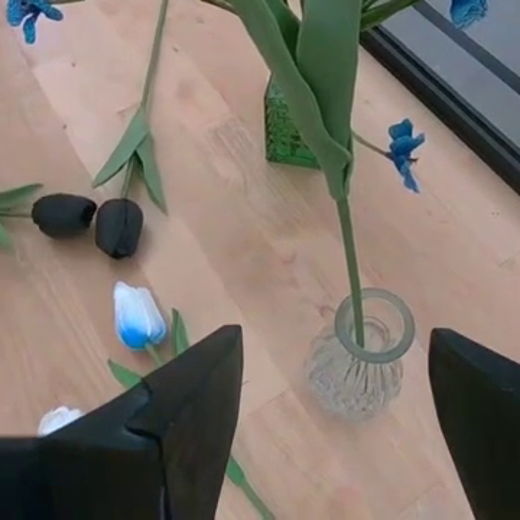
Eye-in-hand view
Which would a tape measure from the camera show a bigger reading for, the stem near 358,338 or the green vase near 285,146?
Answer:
the green vase
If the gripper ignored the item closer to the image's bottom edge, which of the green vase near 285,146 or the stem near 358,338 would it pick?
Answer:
the green vase
